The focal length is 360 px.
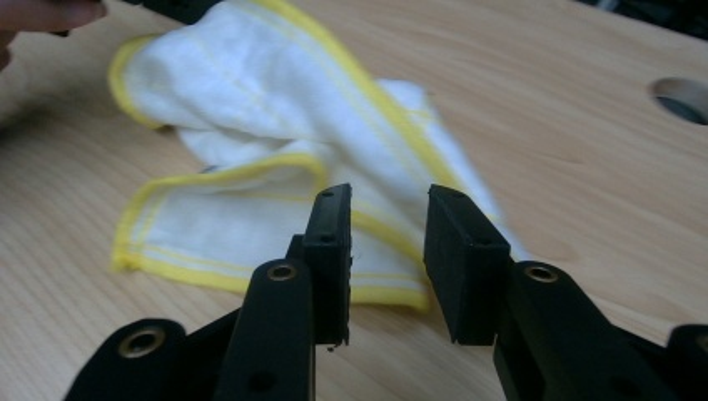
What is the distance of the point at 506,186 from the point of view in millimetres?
200

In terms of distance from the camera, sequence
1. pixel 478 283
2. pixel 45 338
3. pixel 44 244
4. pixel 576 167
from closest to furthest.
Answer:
pixel 478 283 < pixel 45 338 < pixel 44 244 < pixel 576 167

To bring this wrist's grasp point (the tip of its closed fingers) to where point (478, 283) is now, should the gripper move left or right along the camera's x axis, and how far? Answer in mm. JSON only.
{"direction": "right", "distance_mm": 17}

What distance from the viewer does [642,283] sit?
16.8cm

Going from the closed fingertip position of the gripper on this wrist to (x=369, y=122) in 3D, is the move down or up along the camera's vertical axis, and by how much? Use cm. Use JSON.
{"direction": "up", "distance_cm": 4.0}

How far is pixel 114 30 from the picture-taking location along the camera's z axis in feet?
0.933

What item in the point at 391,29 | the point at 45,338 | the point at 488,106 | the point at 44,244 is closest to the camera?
the point at 45,338

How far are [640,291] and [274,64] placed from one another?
0.201 meters

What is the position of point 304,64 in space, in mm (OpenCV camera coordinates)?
(-22, -63, 167)

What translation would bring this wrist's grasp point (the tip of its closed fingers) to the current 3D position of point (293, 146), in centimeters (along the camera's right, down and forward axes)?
(-3.7, -3.2, 5.8)

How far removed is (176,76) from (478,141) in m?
0.171

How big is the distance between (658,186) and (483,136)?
98mm

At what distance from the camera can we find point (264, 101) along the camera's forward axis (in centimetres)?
17.5

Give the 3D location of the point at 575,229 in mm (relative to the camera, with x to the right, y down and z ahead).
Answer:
(113, 15, 184)

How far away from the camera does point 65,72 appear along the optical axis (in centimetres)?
25.3

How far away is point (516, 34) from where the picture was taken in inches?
11.37

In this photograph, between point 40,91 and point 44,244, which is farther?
point 40,91

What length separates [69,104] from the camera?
0.767ft

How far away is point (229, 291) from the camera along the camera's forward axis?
16.3 centimetres

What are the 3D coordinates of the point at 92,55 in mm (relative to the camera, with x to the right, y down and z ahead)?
(-192, -106, 265)

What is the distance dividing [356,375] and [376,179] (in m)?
0.080

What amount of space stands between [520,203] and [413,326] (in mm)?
91

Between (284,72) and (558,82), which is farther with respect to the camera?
(558,82)

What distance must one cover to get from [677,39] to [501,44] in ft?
0.466

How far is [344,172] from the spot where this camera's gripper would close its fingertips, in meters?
0.061

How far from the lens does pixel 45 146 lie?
0.697ft

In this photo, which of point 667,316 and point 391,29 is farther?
point 391,29
